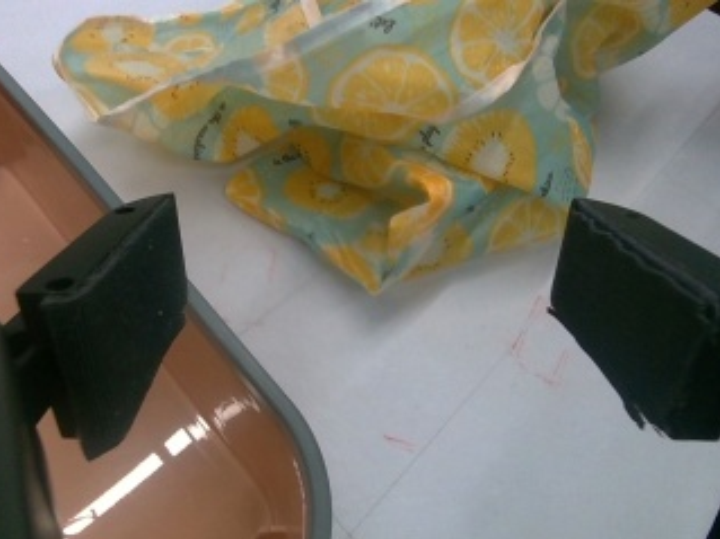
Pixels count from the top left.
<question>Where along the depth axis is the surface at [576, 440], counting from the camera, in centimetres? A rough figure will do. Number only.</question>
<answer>22</answer>
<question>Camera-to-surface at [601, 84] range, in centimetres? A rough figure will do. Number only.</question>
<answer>37</answer>
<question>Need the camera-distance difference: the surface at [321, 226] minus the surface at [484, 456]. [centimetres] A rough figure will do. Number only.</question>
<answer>3</answer>
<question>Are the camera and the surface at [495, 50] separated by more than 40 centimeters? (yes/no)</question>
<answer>no</answer>
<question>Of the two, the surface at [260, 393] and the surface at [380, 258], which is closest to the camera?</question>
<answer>surface at [260, 393]</answer>
